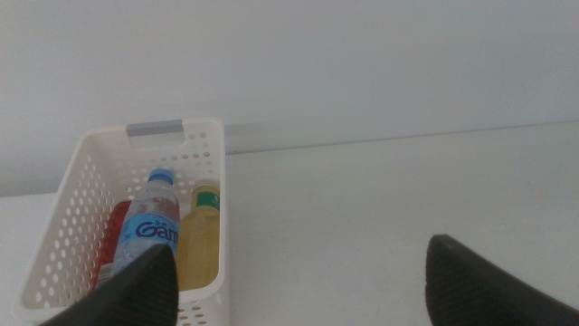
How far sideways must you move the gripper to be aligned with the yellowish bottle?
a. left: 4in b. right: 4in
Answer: a. left: 4in
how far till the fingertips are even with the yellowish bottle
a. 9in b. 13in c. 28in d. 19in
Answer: b. 13in
